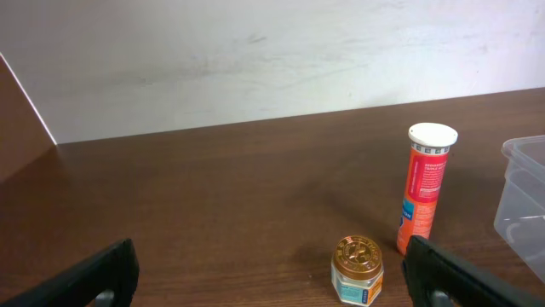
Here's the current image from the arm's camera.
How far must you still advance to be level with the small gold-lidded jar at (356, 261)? Something like 9.0 cm.
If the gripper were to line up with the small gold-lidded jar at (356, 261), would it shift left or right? Right, as far as I can tell.
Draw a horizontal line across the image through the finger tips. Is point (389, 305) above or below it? In the image, point (389, 305) is below the finger tips.
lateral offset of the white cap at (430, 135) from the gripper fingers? Close to 12.5 cm to the right.
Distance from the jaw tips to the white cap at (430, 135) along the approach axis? Around 13.4 cm forward.
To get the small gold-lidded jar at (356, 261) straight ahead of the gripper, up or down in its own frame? The gripper should go down.
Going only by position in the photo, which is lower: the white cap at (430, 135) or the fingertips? The fingertips are lower in the photo.
